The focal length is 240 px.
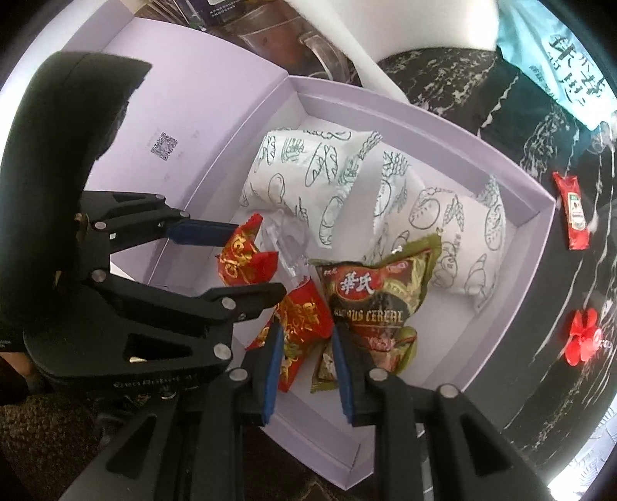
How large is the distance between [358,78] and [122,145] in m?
0.245

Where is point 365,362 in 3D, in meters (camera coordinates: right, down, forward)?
(0.021, 0.037, 0.082)

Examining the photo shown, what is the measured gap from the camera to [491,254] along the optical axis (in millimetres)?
120

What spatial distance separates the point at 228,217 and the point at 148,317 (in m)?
0.156

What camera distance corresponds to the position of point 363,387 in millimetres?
69

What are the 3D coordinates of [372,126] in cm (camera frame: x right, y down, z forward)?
(5.6, -12.0, 17.5)

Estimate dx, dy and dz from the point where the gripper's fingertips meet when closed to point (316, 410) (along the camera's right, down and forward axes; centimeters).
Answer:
(0.6, 8.9, 4.8)

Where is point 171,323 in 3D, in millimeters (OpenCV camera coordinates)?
(-57, 25, 86)

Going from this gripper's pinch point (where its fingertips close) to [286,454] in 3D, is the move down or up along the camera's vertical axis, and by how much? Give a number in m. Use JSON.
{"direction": "down", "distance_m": 0.145}

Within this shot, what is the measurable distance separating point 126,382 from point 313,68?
0.326 meters

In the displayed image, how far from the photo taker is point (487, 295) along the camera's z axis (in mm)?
129

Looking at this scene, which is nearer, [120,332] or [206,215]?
[120,332]

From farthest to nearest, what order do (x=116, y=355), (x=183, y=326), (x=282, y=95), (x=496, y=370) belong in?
(x=282, y=95)
(x=496, y=370)
(x=183, y=326)
(x=116, y=355)

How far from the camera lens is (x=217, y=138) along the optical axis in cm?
16.8

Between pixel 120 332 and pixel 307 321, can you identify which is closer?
pixel 120 332

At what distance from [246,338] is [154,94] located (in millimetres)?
246

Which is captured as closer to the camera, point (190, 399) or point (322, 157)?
point (190, 399)

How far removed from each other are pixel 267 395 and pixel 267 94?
22.3 centimetres

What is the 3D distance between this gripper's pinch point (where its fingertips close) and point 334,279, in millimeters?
32

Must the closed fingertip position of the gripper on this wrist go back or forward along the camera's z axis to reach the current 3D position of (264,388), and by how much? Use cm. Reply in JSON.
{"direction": "back", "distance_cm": 6.0}

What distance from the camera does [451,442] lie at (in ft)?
0.135

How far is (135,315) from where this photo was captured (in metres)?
0.078

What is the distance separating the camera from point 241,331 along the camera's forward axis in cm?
21.1

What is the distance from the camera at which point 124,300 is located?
7.3 cm

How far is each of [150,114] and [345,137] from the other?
0.170 meters

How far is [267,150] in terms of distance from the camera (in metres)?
0.162

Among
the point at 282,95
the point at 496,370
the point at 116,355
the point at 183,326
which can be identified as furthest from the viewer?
the point at 282,95
